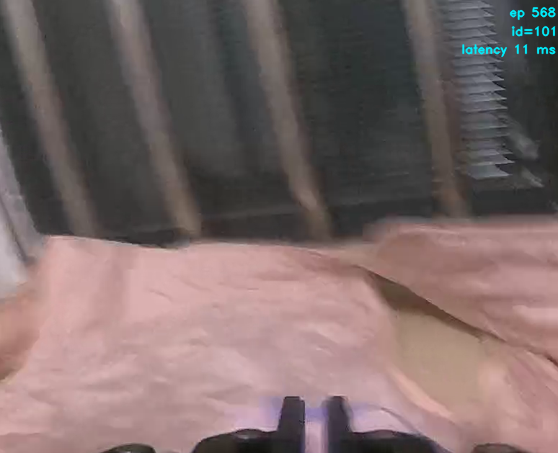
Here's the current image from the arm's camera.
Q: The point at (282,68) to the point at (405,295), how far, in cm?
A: 22.8 centimeters.
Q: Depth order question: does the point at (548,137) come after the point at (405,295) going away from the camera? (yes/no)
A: Yes.
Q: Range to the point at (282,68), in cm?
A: 47.2 centimeters.
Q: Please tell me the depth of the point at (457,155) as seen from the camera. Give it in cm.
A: 46.4 centimeters.
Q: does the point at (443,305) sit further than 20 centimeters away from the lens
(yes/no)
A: Yes.
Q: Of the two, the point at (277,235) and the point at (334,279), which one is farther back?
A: The point at (277,235).
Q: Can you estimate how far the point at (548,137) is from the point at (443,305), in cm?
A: 25.3 centimeters.
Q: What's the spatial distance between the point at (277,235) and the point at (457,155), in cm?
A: 19.8 centimeters.
